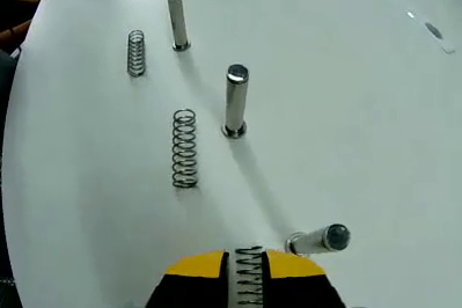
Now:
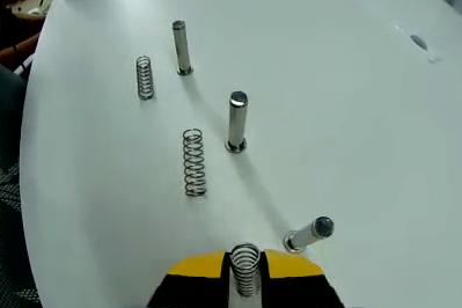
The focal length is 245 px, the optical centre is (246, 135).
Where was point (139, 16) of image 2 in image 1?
out of view
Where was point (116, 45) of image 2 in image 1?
[111, 22]
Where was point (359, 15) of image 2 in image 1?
[370, 0]
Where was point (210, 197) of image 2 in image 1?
[202, 189]
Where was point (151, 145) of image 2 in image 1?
[139, 127]
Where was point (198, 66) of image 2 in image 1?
[196, 43]
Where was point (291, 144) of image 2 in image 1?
[296, 130]
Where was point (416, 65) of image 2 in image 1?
[429, 55]
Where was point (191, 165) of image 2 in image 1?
[181, 150]
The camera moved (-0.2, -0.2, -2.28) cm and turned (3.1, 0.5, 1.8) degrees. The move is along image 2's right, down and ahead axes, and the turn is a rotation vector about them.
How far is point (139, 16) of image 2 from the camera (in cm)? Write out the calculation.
Same point in image 1: out of view, so can't triangulate
Estimated depth ~ 30.1 cm
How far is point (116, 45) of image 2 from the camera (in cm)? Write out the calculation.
Same point in image 1: (111, 22)
Lens distortion: too large to triangulate
Estimated depth ~ 26.4 cm
